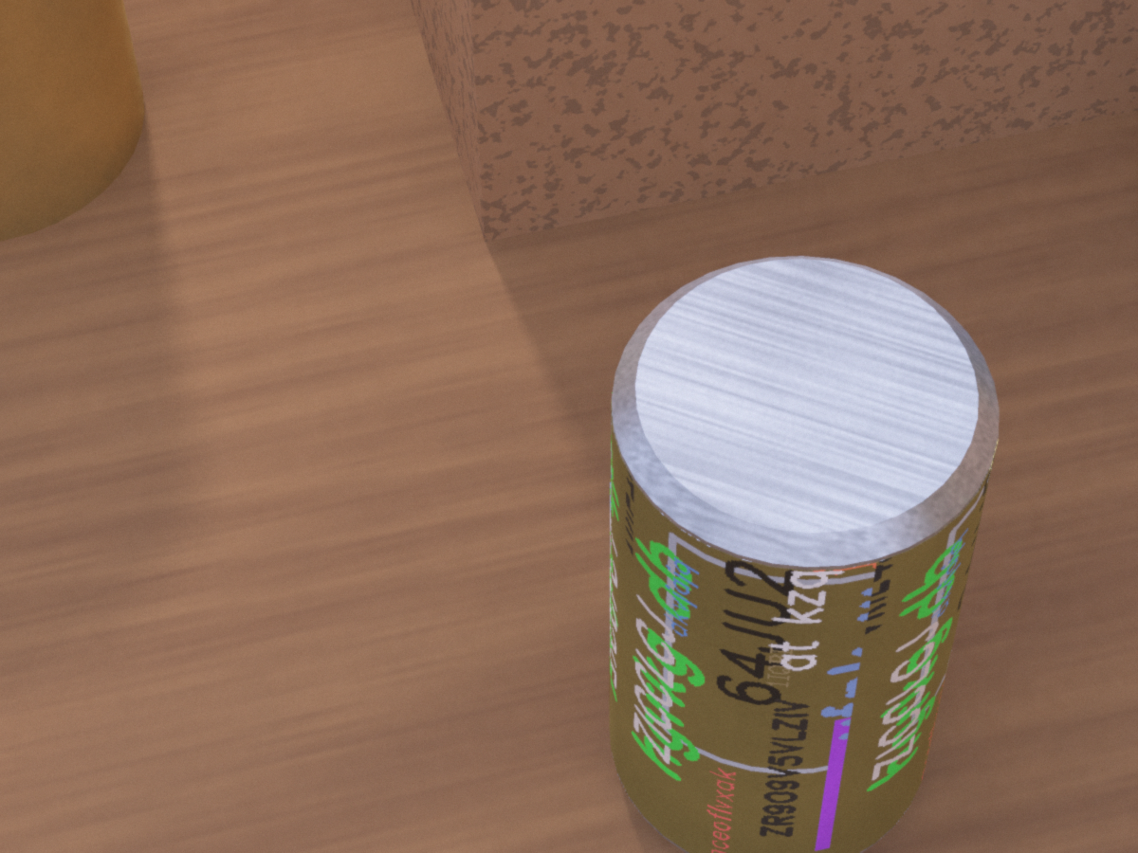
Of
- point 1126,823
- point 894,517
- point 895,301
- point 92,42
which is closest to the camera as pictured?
point 894,517

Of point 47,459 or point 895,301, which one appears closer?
point 895,301

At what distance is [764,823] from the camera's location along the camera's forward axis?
47.7cm

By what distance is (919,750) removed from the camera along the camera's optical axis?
48.2cm

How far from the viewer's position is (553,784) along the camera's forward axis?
0.513 m

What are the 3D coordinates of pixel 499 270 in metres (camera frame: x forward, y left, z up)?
(0.594, 0.017, 0.037)

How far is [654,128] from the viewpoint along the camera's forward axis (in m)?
0.582

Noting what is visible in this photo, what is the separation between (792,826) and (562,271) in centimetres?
16.9

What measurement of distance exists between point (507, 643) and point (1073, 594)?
12.3 centimetres

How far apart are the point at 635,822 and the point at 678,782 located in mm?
33

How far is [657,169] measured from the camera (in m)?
0.594

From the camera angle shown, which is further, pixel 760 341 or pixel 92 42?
pixel 92 42

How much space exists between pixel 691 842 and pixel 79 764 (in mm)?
129

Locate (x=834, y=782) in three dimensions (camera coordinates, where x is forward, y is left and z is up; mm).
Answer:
(466, -50, -67)

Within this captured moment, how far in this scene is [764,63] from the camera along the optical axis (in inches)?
22.59

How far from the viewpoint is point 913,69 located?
0.589 metres

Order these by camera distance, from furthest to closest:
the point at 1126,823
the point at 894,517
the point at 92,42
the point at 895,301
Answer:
1. the point at 92,42
2. the point at 1126,823
3. the point at 895,301
4. the point at 894,517

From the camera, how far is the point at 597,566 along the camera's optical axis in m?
0.544

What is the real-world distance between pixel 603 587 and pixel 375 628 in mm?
51

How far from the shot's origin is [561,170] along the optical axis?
585mm

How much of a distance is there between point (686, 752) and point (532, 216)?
174 millimetres

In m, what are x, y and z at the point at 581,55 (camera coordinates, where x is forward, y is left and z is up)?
(0.556, -0.003, 0.083)
